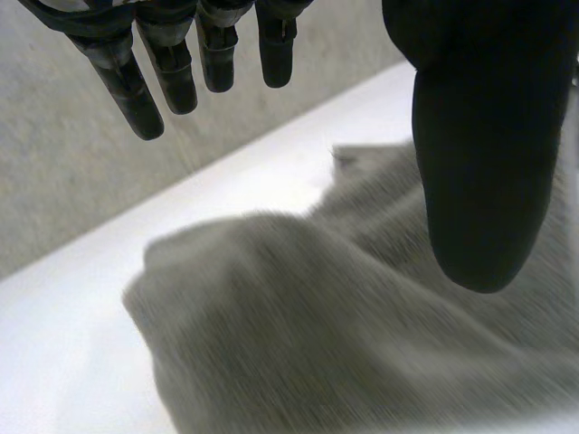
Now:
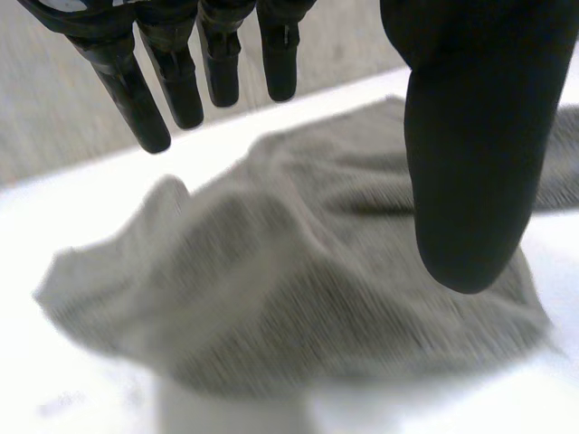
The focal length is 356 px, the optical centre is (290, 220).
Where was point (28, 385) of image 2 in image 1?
out of view
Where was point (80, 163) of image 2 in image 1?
[26, 265]
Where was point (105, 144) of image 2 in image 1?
[49, 240]
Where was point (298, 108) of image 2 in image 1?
[234, 164]
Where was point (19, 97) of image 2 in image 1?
out of view
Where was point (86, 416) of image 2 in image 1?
out of view
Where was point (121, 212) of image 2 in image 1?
[68, 314]
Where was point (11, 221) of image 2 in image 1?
out of view
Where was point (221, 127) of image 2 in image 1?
[163, 198]
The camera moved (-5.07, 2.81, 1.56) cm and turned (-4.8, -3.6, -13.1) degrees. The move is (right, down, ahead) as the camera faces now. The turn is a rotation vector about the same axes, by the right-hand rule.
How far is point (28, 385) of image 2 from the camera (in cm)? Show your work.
Match in image 1: out of view, so can't triangulate
Depth by eye: about 22.3 cm
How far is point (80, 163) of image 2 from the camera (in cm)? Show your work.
Match in image 1: (26, 265)
Lens distortion: small
Corrected for the turn = (26, 265) rotated by (4.8, 3.6, 13.1) degrees = (59, 178)
Disparity in x = 59 - 80 = -21 px
Pixels from centre = 59 - 290 = -231 px
Depth = (focal length * move right - pixels from centre * move ahead) / disparity = (356 * (-5.07) - (-231) * 1.56) / (-21) = (-1804.92 - (-360.36)) / (-21) = -1444.56 / (-21) = 68.8 cm
